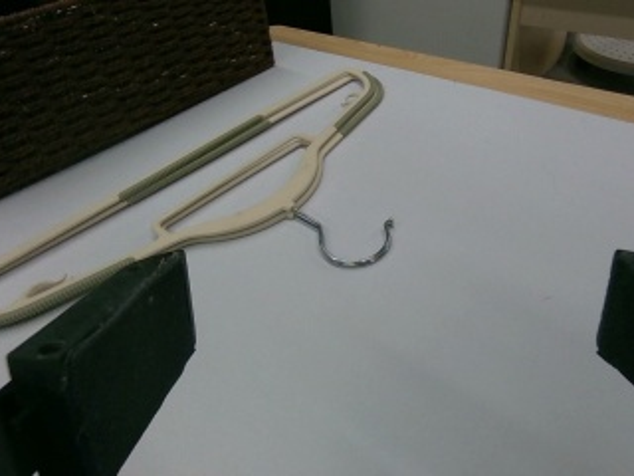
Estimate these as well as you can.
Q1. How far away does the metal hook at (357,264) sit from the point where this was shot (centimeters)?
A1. 27.4 cm.

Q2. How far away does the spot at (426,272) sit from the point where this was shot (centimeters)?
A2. 26.1 cm.

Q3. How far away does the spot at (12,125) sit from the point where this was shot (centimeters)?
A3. 37.3 cm.

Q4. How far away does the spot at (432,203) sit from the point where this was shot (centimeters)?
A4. 30.7 cm.

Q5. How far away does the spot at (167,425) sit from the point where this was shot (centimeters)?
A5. 21.7 cm.

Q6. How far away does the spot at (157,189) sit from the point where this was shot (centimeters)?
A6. 36.6 cm.

